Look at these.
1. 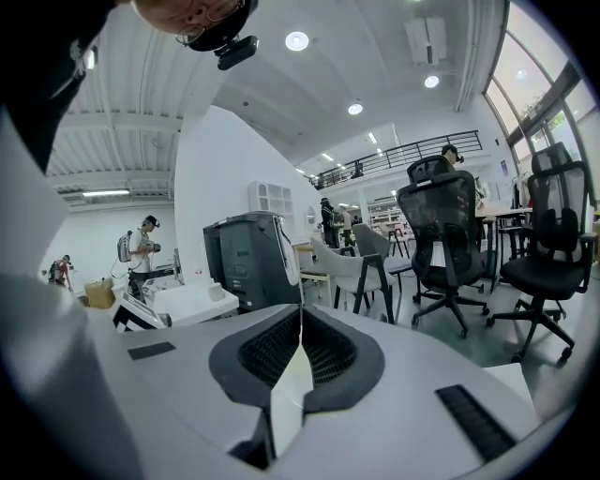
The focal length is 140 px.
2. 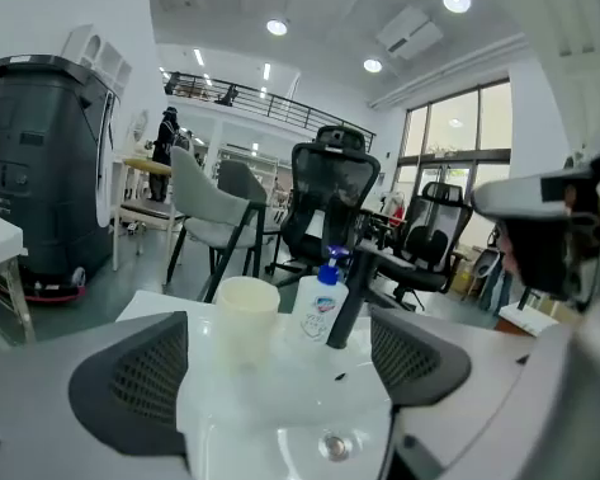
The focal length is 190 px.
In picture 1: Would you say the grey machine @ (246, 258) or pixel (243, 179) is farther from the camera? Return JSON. {"answer": "pixel (243, 179)"}
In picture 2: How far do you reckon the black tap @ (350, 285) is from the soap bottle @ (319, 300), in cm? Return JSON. {"answer_cm": 6}
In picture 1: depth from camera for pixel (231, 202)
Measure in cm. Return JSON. {"answer_cm": 232}
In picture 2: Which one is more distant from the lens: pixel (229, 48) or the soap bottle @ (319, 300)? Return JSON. {"answer": "pixel (229, 48)"}
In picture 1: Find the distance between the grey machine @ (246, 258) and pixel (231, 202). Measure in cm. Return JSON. {"answer_cm": 159}
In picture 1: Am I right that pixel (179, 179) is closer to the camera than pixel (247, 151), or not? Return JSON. {"answer": true}
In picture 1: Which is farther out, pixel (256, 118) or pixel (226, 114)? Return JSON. {"answer": "pixel (256, 118)"}
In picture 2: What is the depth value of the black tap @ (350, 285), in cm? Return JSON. {"answer_cm": 30}
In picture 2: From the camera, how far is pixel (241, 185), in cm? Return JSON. {"answer_cm": 106}
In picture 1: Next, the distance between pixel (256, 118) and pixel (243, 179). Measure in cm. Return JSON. {"answer_cm": 417}
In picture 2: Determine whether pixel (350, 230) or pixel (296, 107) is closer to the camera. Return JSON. {"answer": "pixel (350, 230)"}
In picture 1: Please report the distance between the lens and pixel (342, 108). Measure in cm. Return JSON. {"answer_cm": 435}
